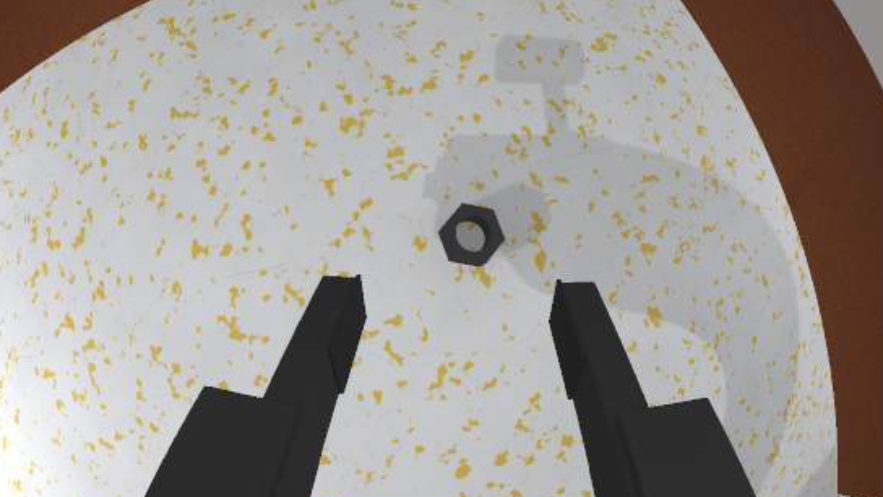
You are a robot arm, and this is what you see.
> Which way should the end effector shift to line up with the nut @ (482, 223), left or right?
right
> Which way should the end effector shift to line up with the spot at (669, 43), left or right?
right
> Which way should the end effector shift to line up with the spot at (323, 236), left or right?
left
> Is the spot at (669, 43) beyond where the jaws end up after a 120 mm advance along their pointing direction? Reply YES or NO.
YES
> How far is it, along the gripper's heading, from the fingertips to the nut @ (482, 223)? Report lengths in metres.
0.124 m
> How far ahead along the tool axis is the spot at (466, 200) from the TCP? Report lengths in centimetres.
14.0 cm
